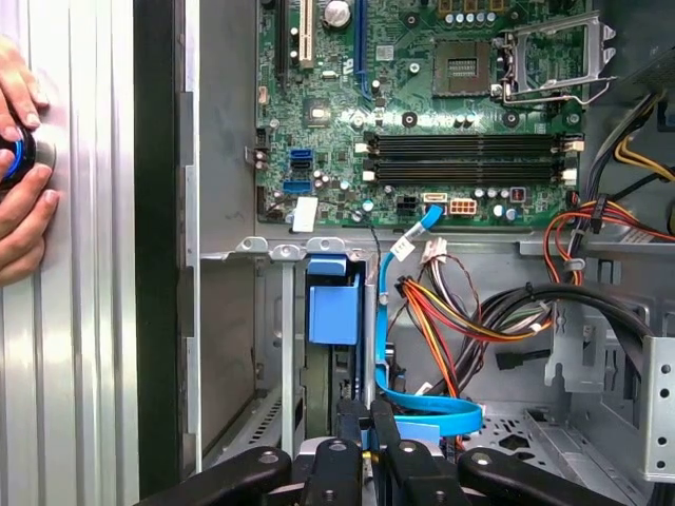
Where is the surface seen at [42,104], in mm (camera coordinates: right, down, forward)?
(-261, -136, 364)

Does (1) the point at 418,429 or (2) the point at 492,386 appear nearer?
(1) the point at 418,429

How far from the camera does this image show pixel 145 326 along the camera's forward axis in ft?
0.597

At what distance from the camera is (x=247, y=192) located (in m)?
0.319

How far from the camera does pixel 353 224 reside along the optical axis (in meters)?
0.327

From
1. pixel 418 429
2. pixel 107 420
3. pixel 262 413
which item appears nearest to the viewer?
pixel 418 429

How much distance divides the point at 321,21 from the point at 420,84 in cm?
9.2

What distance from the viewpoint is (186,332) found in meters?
0.186

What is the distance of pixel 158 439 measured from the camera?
0.183 m

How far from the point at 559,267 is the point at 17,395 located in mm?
485

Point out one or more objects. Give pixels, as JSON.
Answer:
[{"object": "blue cable", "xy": [456, 424]}]

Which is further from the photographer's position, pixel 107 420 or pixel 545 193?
pixel 107 420

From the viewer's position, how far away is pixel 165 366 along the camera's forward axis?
182mm

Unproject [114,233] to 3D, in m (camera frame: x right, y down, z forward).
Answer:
(-0.199, -0.022, 0.370)

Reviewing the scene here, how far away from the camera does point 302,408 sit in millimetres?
203

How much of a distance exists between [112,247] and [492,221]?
32.4cm

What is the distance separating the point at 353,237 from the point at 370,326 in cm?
14.4

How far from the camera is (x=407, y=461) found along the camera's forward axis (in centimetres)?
10.6
